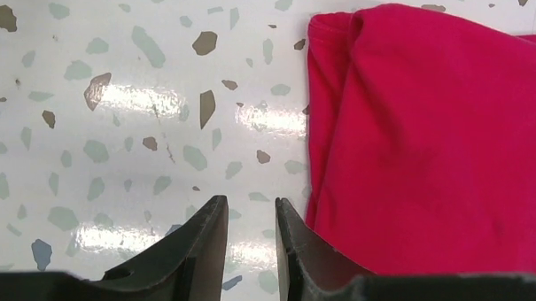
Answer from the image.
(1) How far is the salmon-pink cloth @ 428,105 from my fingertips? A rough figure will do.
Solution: 16 cm from the fingertips.
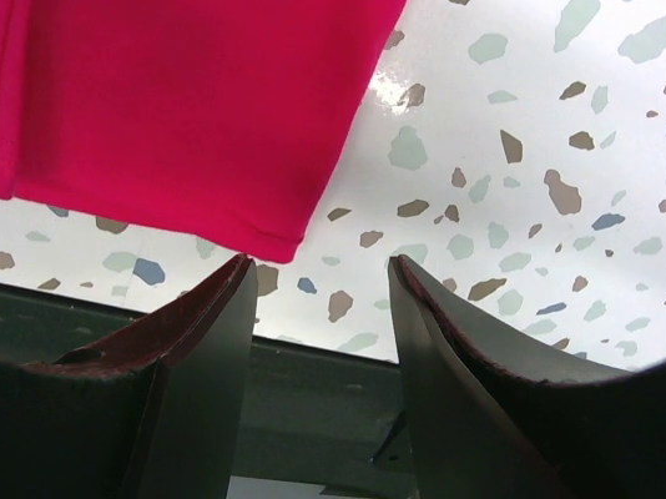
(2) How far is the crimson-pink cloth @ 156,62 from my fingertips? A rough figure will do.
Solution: 8 cm from the fingertips.
